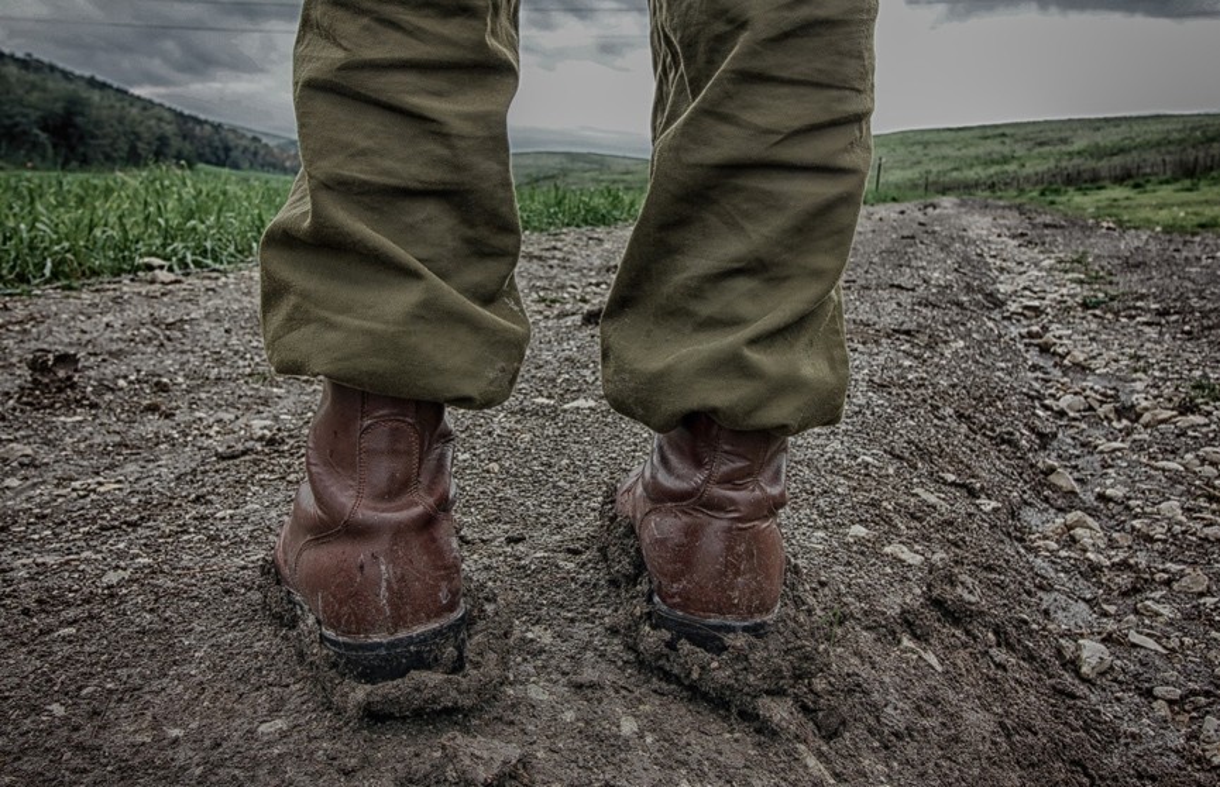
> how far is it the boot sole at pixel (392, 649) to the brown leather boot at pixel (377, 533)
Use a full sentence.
Going straight from the boot sole at pixel (392, 649) to the brown leather boot at pixel (377, 533) covers 0.058 metres.
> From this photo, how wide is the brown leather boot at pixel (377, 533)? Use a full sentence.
The physical width of the brown leather boot at pixel (377, 533) comes out to 0.089 metres.
